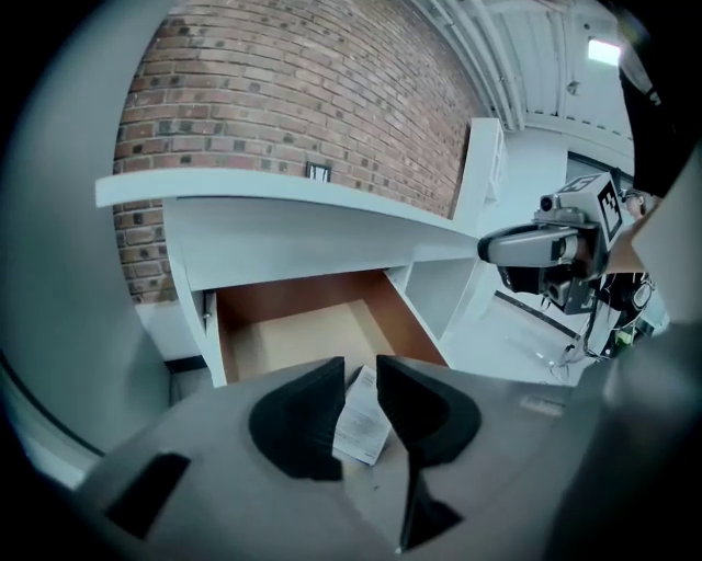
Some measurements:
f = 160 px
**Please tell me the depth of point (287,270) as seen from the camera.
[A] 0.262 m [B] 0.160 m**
B

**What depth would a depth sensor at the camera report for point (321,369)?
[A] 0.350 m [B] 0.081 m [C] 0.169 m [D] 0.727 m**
B

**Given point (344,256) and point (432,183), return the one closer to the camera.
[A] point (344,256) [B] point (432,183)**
A

